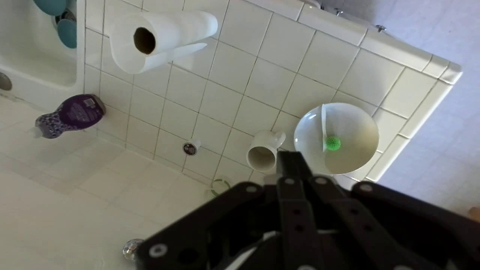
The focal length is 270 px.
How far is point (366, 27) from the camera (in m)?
0.64
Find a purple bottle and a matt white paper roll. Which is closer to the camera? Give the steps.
Purple bottle: pixel (79, 113), depth ~ 83.1 cm
Matt white paper roll: pixel (150, 36), depth ~ 49.9 cm
Depths: 49.9 < 83.1
Closer to the camera: matt white paper roll
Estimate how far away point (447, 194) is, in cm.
181.8
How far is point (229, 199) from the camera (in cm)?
11.3
